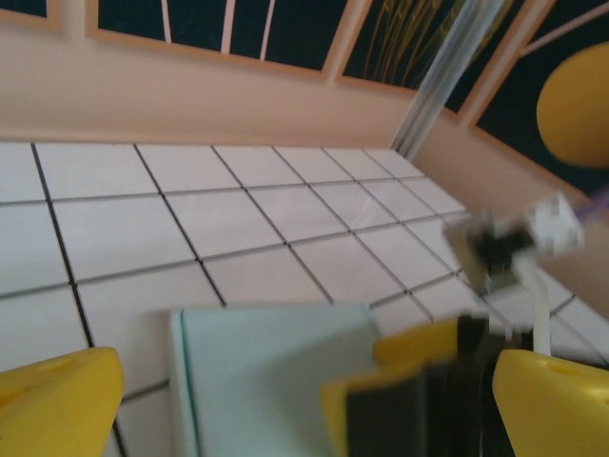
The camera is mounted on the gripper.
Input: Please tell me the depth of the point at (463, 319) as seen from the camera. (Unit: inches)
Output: 9.2
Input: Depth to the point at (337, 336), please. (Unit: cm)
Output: 27.4
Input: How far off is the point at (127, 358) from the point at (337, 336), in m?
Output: 0.144
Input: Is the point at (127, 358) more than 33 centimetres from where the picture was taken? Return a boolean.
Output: false
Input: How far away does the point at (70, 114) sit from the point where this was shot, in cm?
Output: 41.5
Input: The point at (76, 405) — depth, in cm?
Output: 7.6
